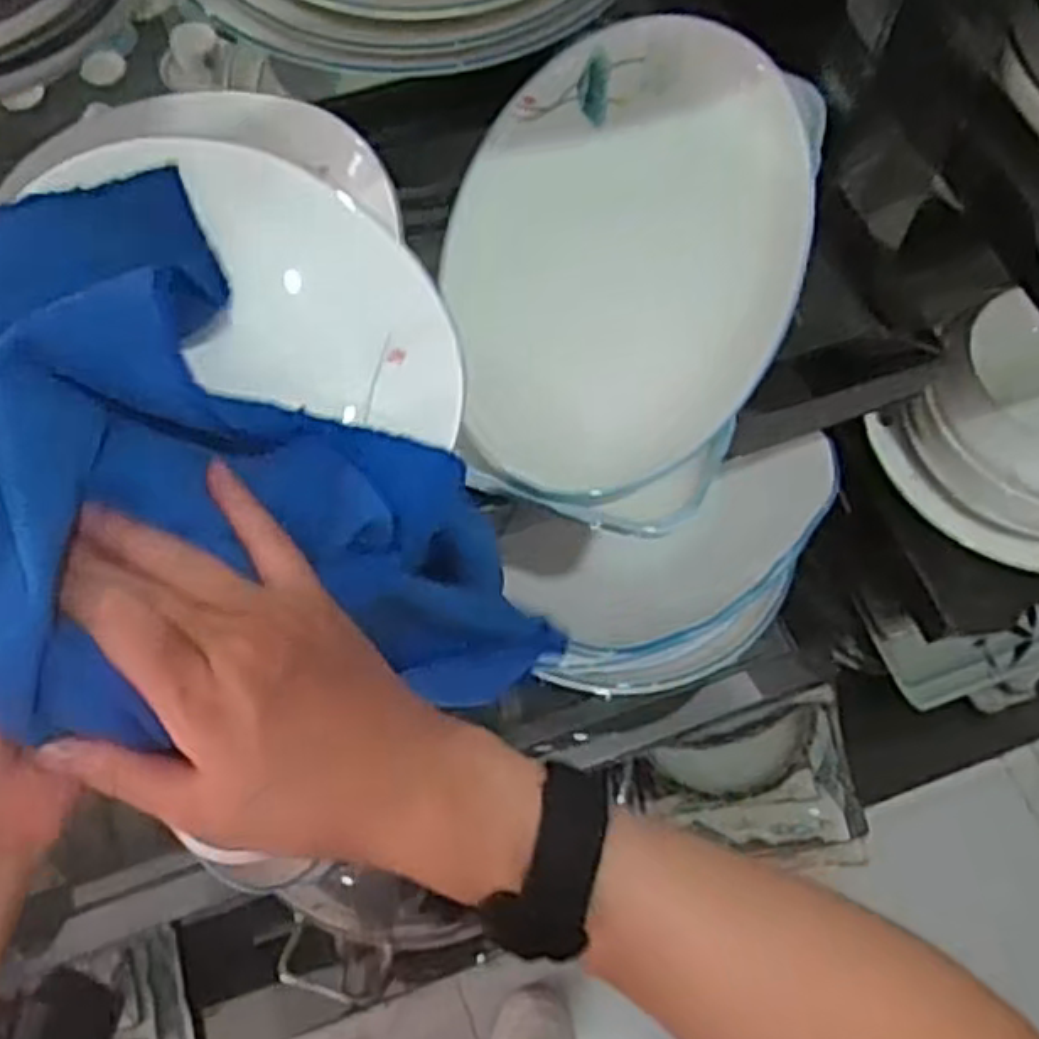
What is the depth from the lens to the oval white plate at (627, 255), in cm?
62.5
